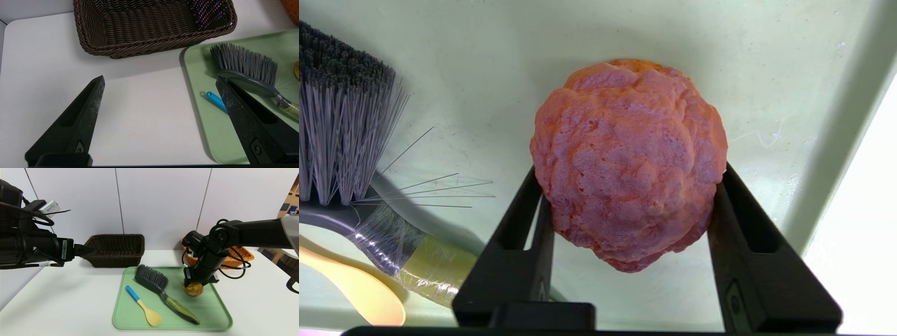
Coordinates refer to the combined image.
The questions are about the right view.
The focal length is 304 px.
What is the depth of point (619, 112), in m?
0.092
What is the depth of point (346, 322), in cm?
21.4
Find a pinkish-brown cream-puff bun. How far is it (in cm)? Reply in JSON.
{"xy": [628, 158], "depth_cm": 8.9}
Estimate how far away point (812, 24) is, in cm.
10.8
